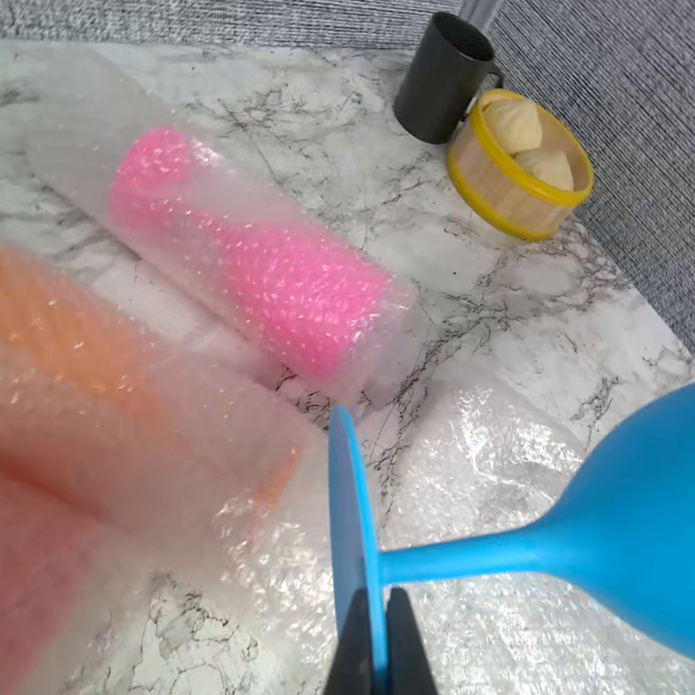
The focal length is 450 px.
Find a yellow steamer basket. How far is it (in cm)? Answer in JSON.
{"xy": [518, 202], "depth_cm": 47.3}
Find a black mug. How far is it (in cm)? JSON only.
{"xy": [450, 67], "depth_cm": 47.0}
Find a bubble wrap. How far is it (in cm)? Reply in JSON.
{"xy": [208, 221], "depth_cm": 26.3}
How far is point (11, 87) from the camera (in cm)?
32.6
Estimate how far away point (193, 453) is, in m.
0.193
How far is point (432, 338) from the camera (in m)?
0.383
